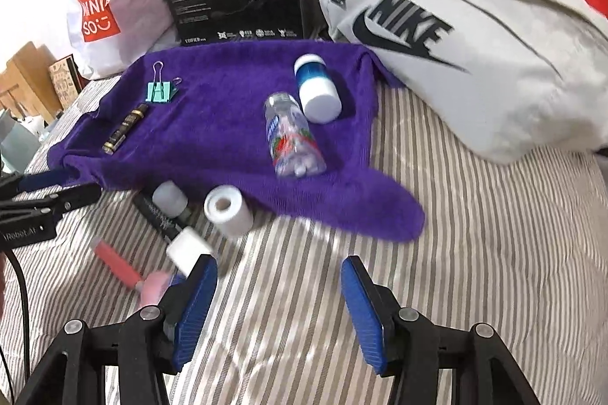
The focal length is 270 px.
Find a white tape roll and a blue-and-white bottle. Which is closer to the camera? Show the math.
White tape roll: at (229, 210), depth ≈ 18.5 cm
Blue-and-white bottle: at (315, 85), depth ≈ 23.2 cm
Comparison: 18.5 < 23.2
Closer: white tape roll
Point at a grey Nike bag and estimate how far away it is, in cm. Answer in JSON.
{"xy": [473, 37], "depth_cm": 14.9}
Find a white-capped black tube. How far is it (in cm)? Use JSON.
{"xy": [168, 213], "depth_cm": 20.4}
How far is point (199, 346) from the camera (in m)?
0.162
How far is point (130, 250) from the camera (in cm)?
21.2
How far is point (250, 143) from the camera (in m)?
0.250
